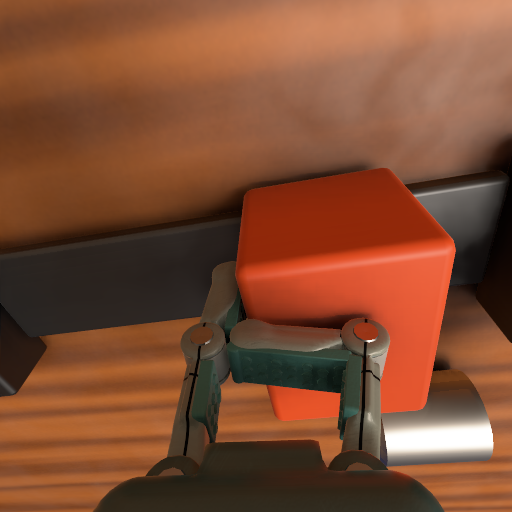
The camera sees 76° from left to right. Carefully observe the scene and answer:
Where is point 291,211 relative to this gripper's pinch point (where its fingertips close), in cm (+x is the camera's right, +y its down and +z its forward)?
(0.9, -2.9, -0.7)

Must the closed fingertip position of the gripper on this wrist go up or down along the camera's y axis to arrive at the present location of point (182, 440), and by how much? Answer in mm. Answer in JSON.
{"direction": "down", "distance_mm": 28}

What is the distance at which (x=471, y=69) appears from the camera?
0.387 feet

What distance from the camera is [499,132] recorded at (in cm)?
13.0

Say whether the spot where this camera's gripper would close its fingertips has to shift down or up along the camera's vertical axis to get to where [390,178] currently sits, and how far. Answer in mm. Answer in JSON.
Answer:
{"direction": "up", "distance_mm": 42}

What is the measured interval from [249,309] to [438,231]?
5.6 cm

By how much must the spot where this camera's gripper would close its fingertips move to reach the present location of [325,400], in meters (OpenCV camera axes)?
(0.023, 0.040, 0.004)

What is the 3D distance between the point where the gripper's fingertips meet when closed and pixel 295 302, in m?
0.026

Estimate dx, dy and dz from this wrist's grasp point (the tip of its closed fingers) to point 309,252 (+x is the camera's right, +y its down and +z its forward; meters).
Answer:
(0.012, -0.015, -0.029)

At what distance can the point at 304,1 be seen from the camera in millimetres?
108

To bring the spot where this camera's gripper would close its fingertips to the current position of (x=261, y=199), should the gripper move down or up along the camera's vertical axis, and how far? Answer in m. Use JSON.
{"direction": "up", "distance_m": 0.035}

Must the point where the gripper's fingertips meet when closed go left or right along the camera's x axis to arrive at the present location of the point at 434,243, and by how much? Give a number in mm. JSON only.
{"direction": "right", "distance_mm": 43}

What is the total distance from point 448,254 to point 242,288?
0.055m

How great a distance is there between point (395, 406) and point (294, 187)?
92 mm

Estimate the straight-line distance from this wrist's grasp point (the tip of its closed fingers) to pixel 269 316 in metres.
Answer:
0.021

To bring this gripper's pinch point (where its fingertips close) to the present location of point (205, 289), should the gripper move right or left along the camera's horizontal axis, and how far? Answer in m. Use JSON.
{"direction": "left", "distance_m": 0.028}

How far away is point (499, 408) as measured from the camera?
0.788 ft

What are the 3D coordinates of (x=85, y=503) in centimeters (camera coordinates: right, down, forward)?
(-18.7, 27.2, 36.1)

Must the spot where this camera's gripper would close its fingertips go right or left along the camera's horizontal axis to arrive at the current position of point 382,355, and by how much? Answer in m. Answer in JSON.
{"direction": "right", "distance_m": 0.031}

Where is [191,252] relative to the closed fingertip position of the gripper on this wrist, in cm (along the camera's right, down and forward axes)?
(-3.3, -1.6, 3.4)
